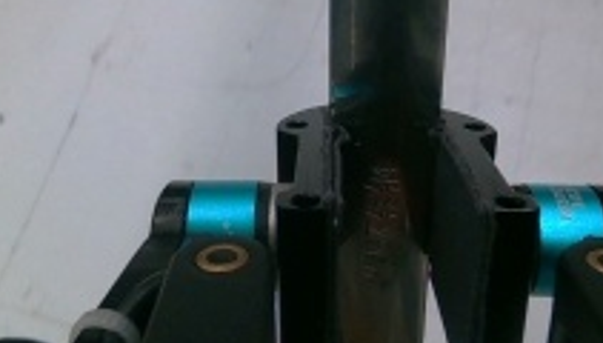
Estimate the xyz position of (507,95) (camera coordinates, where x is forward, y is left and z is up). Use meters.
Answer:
(0.274, -0.092, 0.034)

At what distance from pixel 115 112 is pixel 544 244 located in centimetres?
25.4

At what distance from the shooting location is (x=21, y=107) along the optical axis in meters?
0.30

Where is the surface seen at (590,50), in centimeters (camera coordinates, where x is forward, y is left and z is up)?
(27.5, -13.2, 5.5)

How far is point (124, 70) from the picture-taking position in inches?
12.00

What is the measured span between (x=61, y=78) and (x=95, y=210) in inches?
2.88

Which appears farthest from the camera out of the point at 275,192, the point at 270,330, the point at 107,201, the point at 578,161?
the point at 107,201

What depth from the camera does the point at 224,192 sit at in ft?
0.27

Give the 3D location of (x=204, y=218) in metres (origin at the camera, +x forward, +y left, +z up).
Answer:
(0.080, 0.012, -0.006)

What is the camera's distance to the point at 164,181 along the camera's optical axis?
282 millimetres

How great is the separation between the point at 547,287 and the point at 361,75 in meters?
0.04

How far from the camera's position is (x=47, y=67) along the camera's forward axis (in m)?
0.31

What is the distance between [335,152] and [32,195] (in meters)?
0.24

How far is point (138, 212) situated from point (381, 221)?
0.675 feet

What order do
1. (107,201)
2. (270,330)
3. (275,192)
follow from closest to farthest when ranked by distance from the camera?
(270,330)
(275,192)
(107,201)

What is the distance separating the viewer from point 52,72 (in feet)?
1.02

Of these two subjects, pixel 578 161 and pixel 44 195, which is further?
pixel 44 195

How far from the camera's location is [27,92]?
0.31 metres

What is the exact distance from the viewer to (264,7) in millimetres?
306

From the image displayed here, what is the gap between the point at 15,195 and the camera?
290 mm

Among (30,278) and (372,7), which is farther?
(30,278)

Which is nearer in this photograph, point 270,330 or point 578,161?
point 270,330
